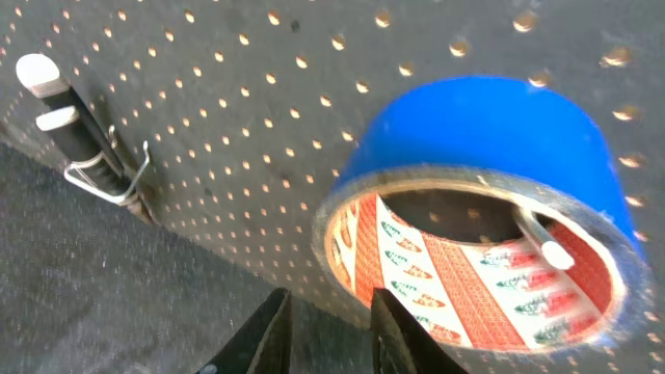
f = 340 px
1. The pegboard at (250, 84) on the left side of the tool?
yes
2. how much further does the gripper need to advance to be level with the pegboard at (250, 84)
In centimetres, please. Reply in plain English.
Roughly 8.4 centimeters ahead of the tips.
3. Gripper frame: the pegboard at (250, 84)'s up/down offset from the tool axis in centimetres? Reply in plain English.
4.3 centimeters up in the tool frame.
